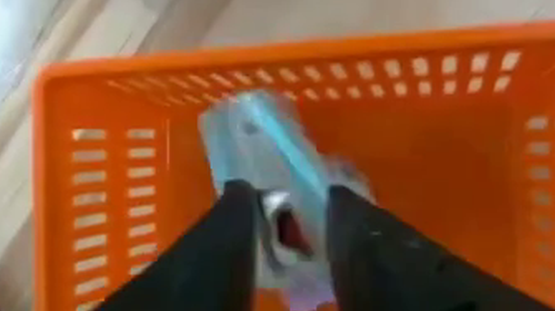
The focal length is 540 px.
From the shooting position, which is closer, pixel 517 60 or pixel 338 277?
pixel 338 277

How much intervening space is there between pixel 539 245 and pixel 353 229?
9.5cm

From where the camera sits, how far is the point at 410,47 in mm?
124

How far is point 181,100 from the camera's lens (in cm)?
18.0

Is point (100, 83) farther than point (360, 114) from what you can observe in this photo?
No

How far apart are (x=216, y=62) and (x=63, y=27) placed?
0.116 m

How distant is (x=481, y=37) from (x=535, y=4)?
63 mm

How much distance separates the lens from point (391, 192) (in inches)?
7.15

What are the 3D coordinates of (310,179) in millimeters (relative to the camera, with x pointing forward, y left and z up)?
(125, -7, -5)

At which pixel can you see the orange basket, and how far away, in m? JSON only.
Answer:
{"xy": [337, 75], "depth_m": 0.147}

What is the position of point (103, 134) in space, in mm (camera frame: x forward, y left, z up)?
(175, 58, 7)

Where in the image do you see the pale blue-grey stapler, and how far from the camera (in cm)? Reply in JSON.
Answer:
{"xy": [262, 143], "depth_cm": 13.4}

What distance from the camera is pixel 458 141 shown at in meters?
0.175

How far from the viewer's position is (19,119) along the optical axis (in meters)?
0.228

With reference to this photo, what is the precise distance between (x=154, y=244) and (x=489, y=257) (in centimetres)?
11.3

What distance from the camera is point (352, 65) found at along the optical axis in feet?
0.449

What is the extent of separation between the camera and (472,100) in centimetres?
17.2

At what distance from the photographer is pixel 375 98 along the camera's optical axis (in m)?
0.173

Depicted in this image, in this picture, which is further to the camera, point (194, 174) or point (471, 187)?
point (194, 174)
